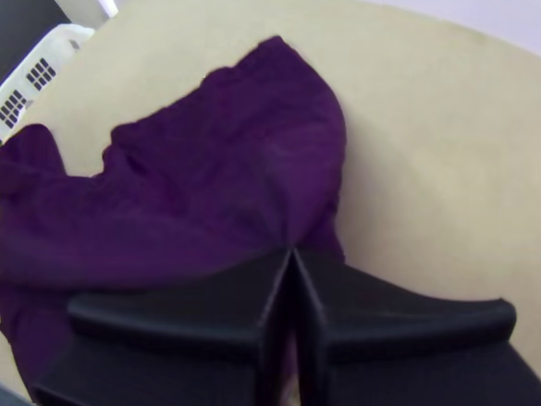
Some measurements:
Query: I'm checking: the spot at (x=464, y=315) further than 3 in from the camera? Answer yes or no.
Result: No
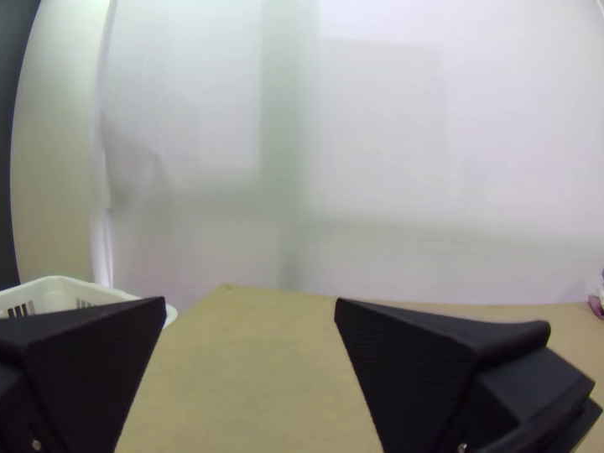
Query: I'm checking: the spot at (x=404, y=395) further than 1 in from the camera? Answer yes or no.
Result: Yes
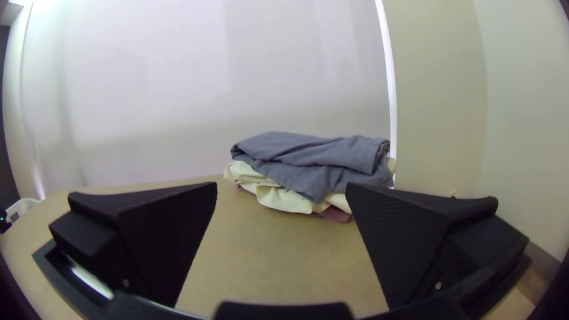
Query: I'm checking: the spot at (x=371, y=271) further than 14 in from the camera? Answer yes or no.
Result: No
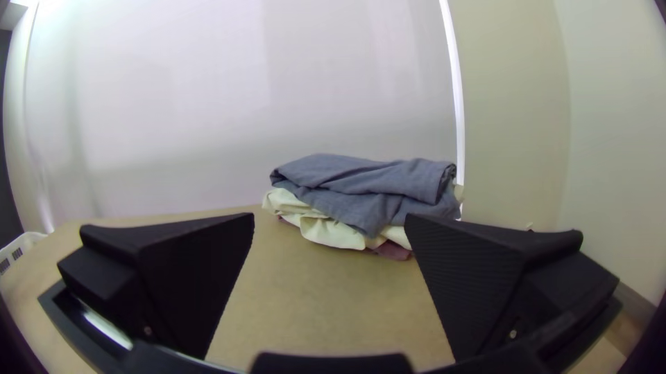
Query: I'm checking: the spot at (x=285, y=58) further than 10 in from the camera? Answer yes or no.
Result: Yes
